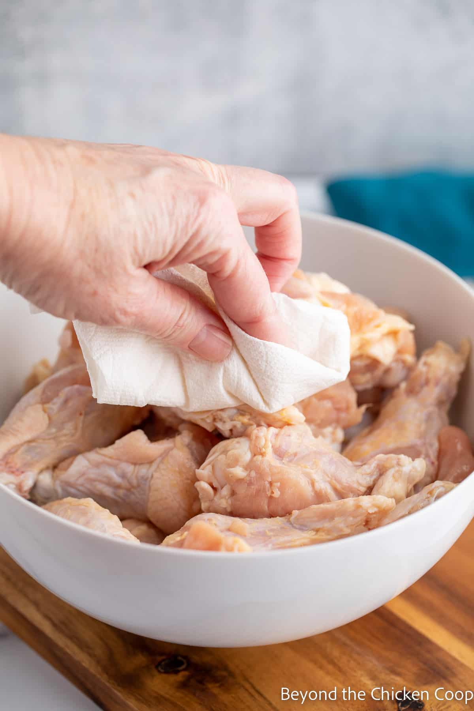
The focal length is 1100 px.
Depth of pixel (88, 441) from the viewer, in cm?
52.3 cm
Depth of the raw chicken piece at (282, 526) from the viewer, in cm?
45.6 cm
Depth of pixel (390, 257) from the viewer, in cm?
62.0 cm
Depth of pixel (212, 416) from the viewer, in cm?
49.2 cm
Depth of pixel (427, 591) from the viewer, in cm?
51.1 cm
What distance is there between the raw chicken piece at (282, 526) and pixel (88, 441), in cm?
11.6 cm
